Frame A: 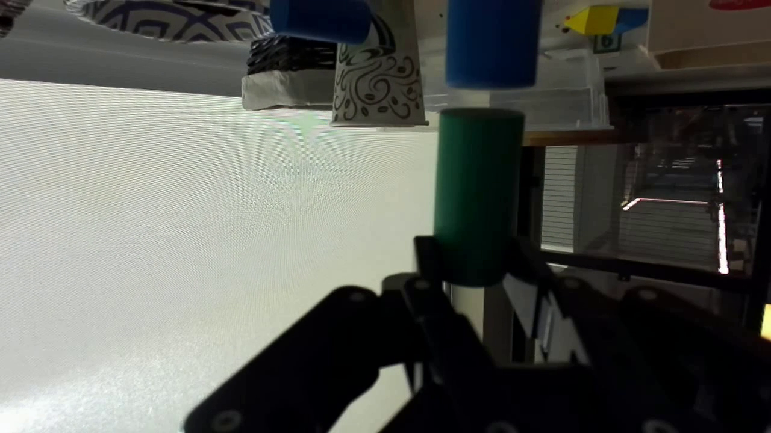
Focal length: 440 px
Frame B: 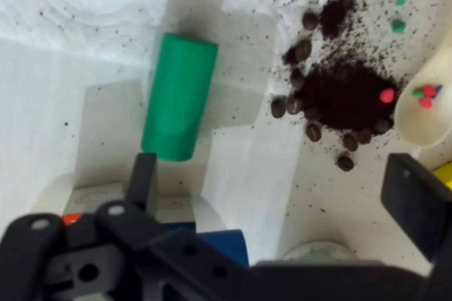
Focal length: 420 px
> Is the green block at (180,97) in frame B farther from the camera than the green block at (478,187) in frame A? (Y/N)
Y
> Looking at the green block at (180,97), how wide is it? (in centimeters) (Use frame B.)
2.7 cm
